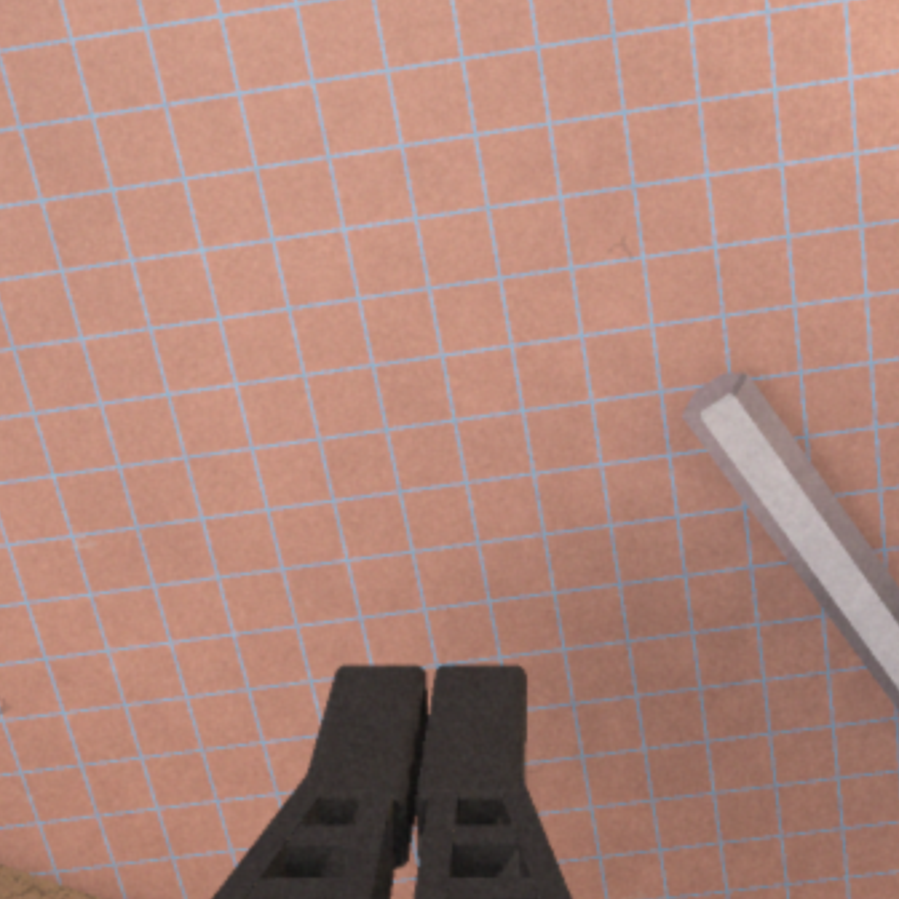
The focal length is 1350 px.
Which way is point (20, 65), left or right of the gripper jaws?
I'm going with left.
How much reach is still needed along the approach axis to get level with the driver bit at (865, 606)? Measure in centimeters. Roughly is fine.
Around 4 cm forward.
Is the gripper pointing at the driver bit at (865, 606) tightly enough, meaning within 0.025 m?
no
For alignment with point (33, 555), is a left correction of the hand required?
yes
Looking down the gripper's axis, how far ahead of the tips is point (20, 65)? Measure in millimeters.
Approx. 46 mm.
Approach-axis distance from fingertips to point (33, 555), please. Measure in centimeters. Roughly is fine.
Roughly 5 cm ahead of the tips.
